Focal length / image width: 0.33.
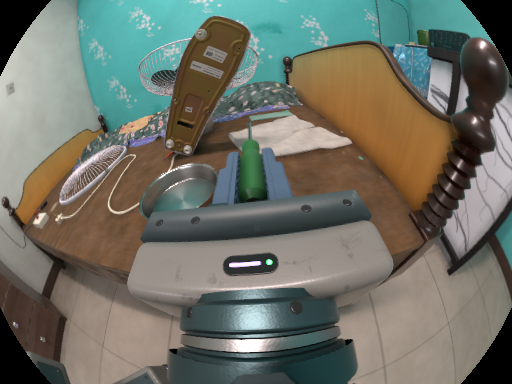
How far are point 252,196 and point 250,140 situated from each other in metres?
0.08

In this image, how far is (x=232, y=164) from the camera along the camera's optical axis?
135mm

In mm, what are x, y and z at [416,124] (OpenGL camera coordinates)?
(261, 110, -171)

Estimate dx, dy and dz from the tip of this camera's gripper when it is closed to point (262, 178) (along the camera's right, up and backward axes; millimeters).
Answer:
(9, -22, 36)

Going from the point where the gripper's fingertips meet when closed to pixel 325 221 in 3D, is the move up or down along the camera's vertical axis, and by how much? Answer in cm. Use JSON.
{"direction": "down", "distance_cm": 4.4}

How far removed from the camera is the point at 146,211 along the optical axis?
0.25 meters

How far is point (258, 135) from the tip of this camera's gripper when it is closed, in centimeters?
33.6

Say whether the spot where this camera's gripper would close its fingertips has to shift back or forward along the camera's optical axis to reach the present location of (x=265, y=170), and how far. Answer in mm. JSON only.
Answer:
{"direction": "back", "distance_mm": 37}

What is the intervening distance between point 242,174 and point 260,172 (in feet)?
0.05

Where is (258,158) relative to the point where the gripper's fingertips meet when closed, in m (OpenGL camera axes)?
(0.007, -0.003, 0.015)

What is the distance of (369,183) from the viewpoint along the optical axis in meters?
0.27

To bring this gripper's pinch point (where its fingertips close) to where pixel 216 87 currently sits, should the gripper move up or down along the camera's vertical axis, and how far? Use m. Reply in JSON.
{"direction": "up", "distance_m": 0.200}

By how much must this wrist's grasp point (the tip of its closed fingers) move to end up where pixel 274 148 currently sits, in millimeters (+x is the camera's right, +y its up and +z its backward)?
(47, 67, -215)

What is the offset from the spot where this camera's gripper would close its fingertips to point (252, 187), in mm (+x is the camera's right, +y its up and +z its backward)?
(2, -29, 46)

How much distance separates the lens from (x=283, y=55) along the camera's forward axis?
0.98m

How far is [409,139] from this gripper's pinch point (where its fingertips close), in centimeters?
27.8

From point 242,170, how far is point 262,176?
0.02m

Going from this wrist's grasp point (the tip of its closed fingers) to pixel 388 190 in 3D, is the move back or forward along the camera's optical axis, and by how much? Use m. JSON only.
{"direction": "forward", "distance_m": 0.090}

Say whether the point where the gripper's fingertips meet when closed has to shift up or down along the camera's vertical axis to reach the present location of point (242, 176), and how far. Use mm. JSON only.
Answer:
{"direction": "down", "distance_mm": 20}

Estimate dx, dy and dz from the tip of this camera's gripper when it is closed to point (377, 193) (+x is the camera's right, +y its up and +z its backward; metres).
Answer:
(0.223, -0.035, -0.090)
